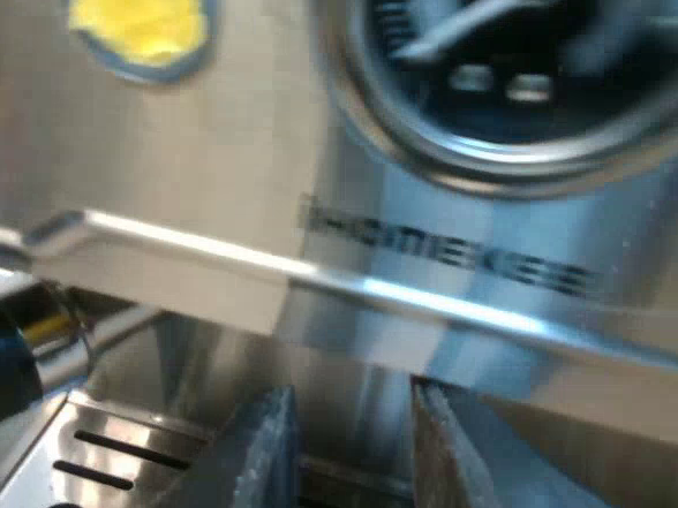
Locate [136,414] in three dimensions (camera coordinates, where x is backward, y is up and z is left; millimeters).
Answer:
(-303, -69, 87)

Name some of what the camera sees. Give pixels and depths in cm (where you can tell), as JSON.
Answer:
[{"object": "round gauge", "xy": [512, 60], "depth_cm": 7.9}, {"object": "drip tray", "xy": [97, 452], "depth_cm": 29.1}, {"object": "espresso machine", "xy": [189, 152], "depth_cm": 9.1}, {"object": "brass-coloured ring", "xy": [49, 327]}]

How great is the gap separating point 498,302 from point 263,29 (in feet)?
0.149

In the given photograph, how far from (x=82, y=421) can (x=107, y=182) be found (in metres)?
0.235

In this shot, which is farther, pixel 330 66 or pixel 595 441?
pixel 595 441

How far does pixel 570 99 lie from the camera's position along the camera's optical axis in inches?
3.13

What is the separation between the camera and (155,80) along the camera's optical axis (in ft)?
0.284

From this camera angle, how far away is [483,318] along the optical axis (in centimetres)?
9.4

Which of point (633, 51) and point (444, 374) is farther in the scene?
point (444, 374)

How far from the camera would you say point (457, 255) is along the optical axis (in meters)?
0.091

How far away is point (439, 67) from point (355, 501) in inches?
9.48

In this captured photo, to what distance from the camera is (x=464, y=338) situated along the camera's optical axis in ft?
0.317

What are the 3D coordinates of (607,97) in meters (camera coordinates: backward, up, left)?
(-0.079, 0.017, -0.030)

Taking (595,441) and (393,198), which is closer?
(393,198)

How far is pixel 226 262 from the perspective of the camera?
0.099 metres

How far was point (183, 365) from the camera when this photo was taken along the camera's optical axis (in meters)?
0.283

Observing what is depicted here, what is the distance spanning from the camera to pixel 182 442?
0.299 m
